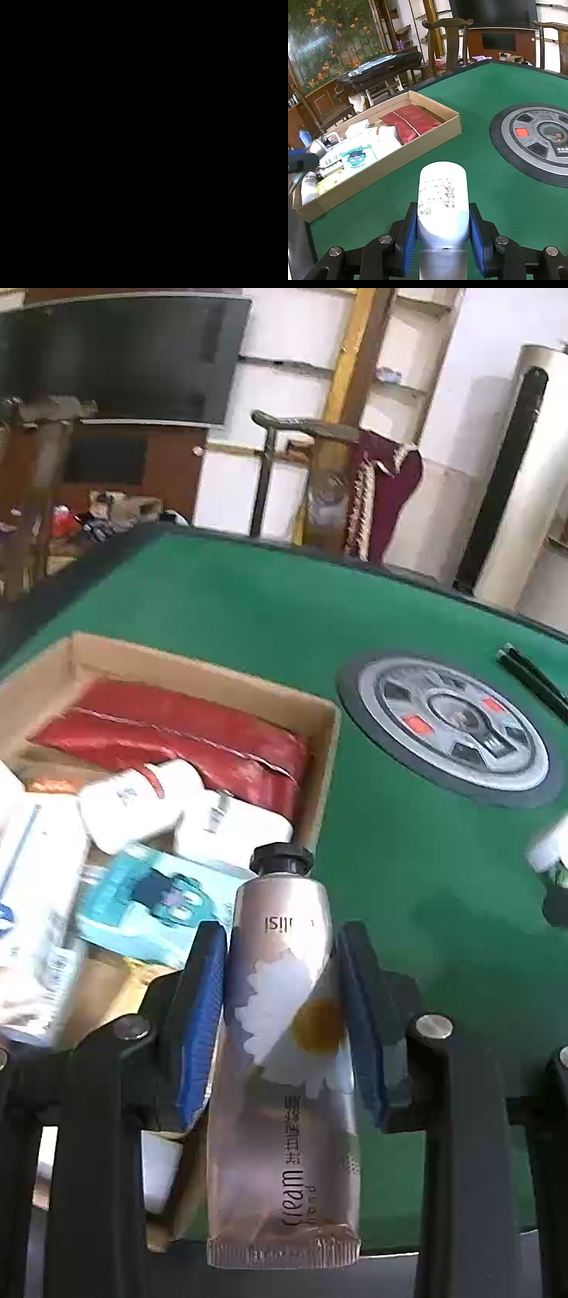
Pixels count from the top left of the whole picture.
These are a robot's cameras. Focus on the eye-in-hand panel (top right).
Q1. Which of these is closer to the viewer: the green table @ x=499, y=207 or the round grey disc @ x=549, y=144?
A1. green table

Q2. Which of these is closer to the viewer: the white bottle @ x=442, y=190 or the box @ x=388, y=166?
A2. white bottle

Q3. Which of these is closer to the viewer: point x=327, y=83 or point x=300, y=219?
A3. point x=300, y=219

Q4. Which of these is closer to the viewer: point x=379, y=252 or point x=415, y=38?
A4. point x=379, y=252

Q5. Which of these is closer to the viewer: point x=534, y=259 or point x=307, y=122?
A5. point x=534, y=259

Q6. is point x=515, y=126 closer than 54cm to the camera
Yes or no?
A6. Yes.

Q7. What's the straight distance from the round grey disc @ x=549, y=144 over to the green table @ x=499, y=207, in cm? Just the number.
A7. 14

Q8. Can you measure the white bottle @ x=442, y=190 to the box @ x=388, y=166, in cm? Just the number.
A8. 15

